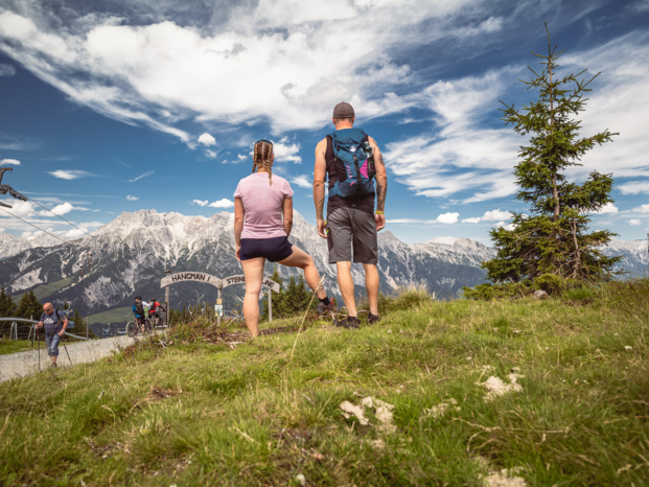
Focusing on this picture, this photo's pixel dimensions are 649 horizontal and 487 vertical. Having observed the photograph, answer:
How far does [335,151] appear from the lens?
15.6 feet

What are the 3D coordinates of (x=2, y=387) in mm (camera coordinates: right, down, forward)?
(-3368, 1502, 3487)

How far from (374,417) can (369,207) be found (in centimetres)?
335

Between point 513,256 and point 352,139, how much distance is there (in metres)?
10.5

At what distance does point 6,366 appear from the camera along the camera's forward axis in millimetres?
11428

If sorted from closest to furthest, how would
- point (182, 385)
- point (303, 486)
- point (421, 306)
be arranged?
point (303, 486) < point (182, 385) < point (421, 306)

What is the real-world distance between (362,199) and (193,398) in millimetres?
3295

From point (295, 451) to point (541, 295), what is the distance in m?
7.49

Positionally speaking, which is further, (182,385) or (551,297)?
(551,297)

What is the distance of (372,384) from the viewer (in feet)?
8.54

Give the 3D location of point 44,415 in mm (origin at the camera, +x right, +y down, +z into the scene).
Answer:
(-2213, 1357, 2639)

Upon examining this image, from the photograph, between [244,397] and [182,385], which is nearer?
[244,397]

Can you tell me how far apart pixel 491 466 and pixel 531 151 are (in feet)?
45.4

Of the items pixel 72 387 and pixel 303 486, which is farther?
pixel 72 387

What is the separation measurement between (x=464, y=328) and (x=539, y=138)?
11354mm

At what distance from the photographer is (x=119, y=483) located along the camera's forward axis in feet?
5.08

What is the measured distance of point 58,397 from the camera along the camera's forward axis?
2935 millimetres

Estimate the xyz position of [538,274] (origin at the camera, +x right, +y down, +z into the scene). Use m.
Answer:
(7.43, 1.07, 11.89)

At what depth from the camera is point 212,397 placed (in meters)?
2.56

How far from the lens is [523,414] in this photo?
5.45 feet

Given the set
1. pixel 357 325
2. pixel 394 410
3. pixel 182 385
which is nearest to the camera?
pixel 394 410

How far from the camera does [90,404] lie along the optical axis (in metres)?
2.42

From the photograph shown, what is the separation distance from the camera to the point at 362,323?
5198 millimetres
